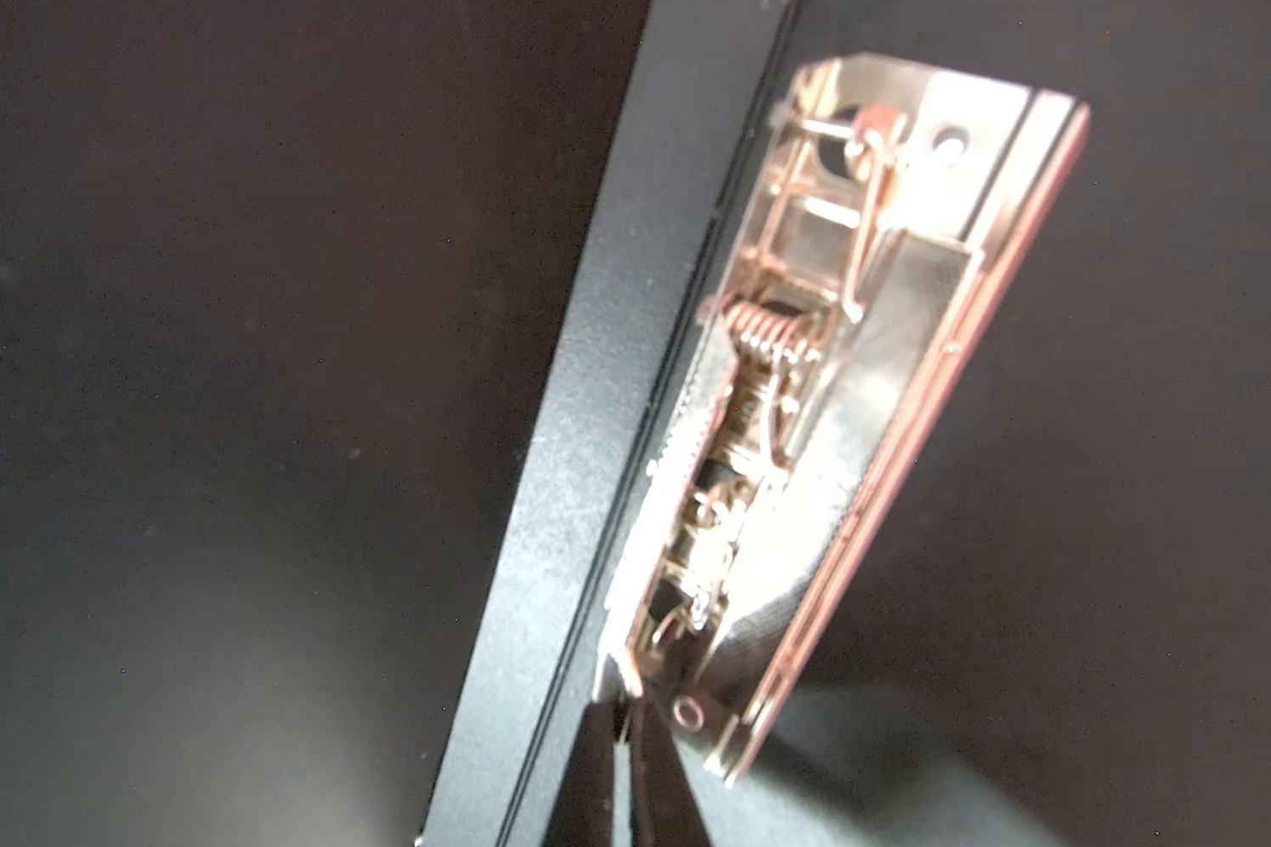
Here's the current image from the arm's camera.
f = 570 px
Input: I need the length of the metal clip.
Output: About 101 mm
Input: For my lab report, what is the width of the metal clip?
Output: About 34 mm
